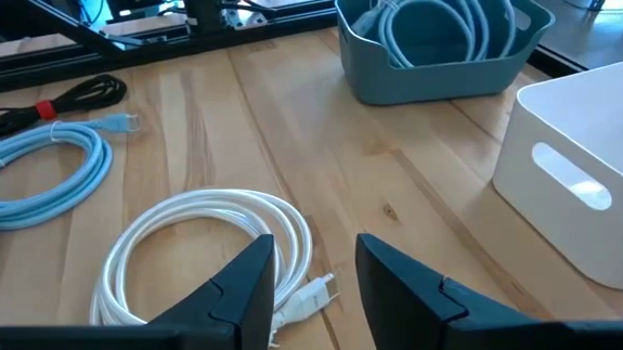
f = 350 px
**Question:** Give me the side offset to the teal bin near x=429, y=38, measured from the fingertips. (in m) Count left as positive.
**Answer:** -0.170

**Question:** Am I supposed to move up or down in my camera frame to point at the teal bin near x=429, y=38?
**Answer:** up

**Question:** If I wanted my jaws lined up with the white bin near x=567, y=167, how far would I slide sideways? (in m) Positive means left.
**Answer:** -0.179

